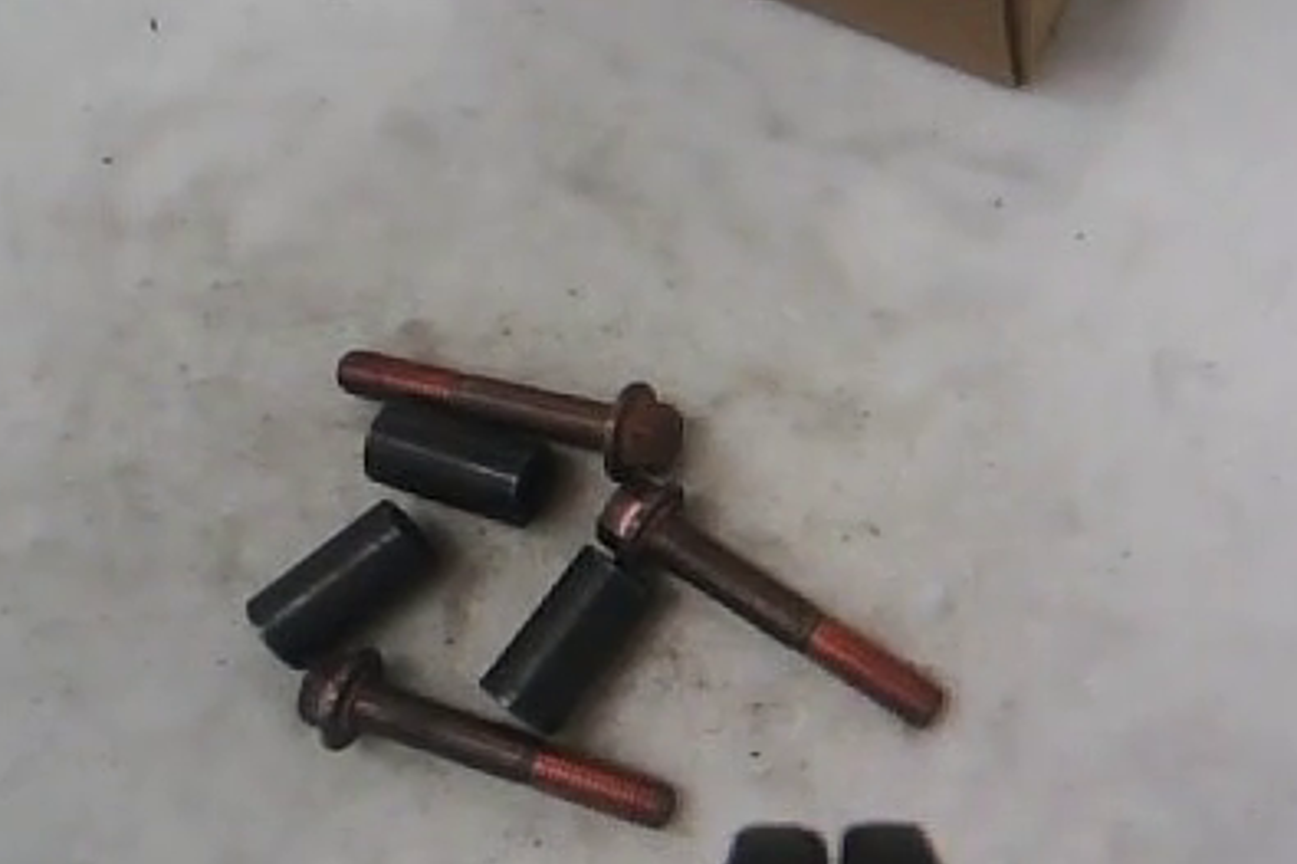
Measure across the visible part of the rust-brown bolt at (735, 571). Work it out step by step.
Actual size ≈ 7.2 cm
Edge pixels: (613, 501), (943, 691)
Size in the image = √((943 - 613)² + (691 - 501)²) = 381 px
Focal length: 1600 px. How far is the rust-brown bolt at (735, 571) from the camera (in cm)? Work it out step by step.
Distance from the camera = focal length · actual size / size in the image = 1600 · 7.2 / 381 = 30.2 cm
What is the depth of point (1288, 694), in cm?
29.6
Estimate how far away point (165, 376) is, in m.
0.34
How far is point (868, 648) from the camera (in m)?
0.30
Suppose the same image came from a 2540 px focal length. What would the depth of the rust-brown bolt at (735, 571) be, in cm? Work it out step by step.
Distance from the camera = focal length · actual size / size in the image = 2540 · 7.2 / 381 = 48.0 cm
